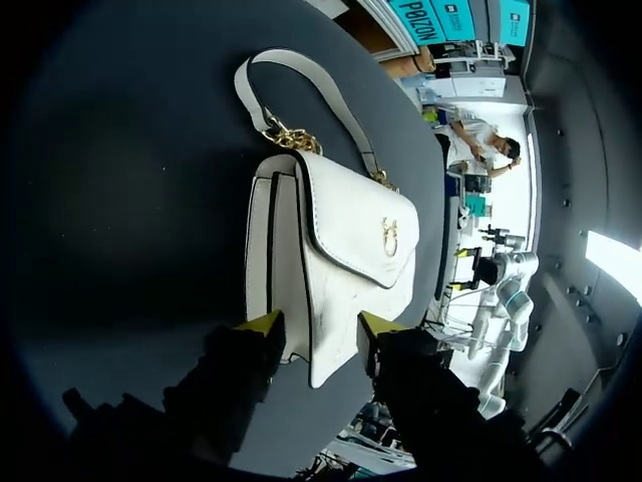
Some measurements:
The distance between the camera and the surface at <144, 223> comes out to 3.2 inches.
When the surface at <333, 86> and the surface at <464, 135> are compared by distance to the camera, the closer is the surface at <333, 86>.
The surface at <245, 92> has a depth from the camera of 4.1 inches.
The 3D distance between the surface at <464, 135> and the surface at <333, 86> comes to 69.5 inches.
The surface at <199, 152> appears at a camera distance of 3.9 inches.
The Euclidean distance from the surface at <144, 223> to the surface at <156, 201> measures 0.5 inches.
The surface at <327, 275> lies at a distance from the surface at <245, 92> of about 4.8 inches.
